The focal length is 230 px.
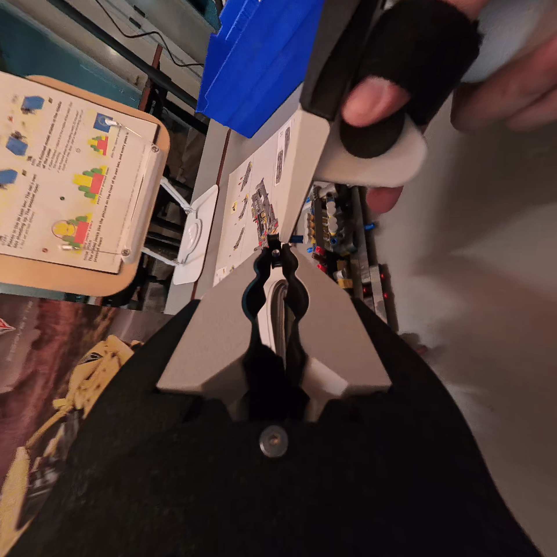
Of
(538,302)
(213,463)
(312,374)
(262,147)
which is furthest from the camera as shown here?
(262,147)

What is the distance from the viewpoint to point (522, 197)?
0.138 meters

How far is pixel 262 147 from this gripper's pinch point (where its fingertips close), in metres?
0.323

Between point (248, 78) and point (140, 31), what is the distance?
5.207 meters

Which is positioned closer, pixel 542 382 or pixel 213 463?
pixel 213 463

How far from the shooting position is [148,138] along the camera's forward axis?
419 millimetres

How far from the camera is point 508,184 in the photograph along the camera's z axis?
0.144 meters

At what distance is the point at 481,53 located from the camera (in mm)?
89

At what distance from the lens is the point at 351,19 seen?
0.244 ft

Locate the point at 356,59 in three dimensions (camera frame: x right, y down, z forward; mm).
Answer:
(27, -77, 82)

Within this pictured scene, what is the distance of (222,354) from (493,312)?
0.511ft

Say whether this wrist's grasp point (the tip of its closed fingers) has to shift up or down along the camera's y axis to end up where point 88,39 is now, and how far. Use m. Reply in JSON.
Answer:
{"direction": "up", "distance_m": 3.276}

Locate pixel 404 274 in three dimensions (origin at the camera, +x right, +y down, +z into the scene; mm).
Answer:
(96, -3, 178)

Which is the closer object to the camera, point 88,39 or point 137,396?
point 137,396

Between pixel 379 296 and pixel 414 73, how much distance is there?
135 millimetres

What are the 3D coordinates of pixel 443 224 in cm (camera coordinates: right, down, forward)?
(11.7, -3.8, 16.6)

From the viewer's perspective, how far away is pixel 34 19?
2.914 m

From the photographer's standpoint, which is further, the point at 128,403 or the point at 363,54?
the point at 363,54

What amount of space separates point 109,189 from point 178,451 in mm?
470

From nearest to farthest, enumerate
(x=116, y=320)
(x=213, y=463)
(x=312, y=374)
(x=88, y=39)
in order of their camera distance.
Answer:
(x=213, y=463) < (x=312, y=374) < (x=116, y=320) < (x=88, y=39)

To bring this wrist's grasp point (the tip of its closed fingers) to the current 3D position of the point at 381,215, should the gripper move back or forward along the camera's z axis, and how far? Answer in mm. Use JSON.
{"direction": "forward", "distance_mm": 51}

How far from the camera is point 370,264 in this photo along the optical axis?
0.201 metres

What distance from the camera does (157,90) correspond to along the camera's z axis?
1.686 metres

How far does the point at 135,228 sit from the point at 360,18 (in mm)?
399

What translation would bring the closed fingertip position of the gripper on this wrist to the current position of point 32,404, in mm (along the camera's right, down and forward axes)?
(-289, 162, 121)

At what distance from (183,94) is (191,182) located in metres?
2.501

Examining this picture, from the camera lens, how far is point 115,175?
39.7 centimetres
